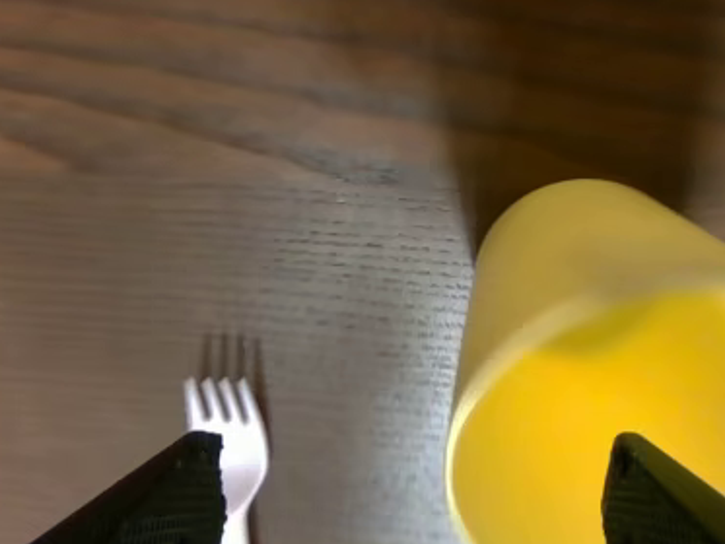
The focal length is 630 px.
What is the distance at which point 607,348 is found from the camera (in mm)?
168

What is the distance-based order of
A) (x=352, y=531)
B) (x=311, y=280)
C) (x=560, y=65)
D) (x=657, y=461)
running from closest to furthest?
(x=657, y=461) → (x=560, y=65) → (x=311, y=280) → (x=352, y=531)

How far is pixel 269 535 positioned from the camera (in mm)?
236

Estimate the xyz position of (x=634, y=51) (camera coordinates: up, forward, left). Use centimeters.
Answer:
(5.5, 15.1, -6.8)

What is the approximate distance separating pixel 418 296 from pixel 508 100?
0.204ft

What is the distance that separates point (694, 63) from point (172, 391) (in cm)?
18.2

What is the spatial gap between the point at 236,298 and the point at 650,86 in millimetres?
130

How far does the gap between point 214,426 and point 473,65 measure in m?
0.14

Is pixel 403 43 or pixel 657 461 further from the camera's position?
pixel 403 43

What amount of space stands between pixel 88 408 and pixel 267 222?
3.73 inches

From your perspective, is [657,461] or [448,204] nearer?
[657,461]

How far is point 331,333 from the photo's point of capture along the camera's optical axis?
19.6 cm

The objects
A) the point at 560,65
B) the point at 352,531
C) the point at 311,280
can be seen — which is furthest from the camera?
the point at 352,531

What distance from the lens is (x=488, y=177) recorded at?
0.556 feet

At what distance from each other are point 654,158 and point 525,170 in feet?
0.11

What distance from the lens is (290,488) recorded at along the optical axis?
0.23 metres

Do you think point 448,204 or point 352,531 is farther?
point 352,531

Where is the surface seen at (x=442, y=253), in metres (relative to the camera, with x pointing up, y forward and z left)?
(0.005, 0.181, -0.023)

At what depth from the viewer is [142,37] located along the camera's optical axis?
0.534ft

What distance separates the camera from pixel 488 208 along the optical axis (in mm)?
173

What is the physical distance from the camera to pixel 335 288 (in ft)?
0.62

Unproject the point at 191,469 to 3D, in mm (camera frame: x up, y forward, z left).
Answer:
(-27, 90, 23)

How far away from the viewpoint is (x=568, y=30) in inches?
5.94
